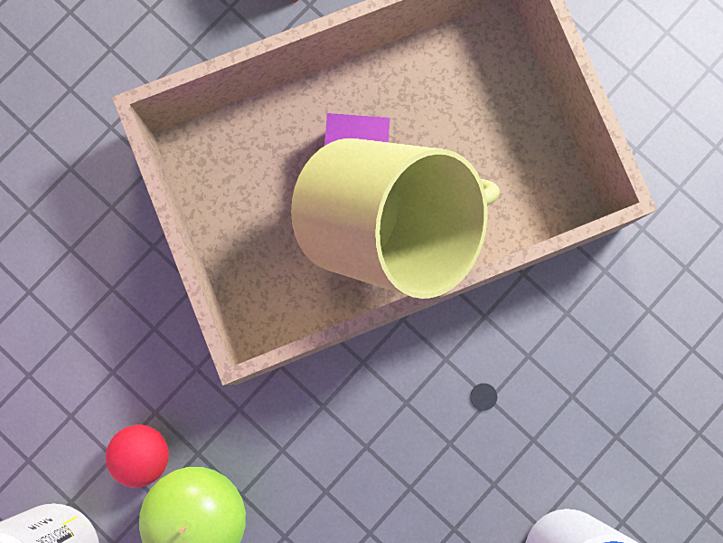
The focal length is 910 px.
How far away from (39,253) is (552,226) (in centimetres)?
37.0

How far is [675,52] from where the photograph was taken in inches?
26.62

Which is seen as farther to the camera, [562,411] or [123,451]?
[562,411]

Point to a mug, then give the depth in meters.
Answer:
[412, 220], 0.609 meters

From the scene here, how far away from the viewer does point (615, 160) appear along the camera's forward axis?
597 millimetres

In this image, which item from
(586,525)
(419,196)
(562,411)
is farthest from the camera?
(562,411)

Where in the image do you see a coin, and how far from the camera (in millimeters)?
[483,396], 642 millimeters

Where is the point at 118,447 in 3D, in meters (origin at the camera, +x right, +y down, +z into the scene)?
(-0.160, 0.116, 0.598)

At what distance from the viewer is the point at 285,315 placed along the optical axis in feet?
2.117

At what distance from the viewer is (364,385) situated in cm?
64.4

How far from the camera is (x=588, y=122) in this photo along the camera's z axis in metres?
0.618

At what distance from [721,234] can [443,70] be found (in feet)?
0.775

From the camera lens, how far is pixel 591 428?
64.3 centimetres

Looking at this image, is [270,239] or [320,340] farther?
[270,239]

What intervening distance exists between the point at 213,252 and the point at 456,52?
23.1cm

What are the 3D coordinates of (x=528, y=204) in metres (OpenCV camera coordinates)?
(0.121, -0.048, 0.658)

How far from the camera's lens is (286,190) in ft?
2.152

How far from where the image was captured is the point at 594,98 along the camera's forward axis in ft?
1.947

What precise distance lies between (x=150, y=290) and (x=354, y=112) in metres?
0.196
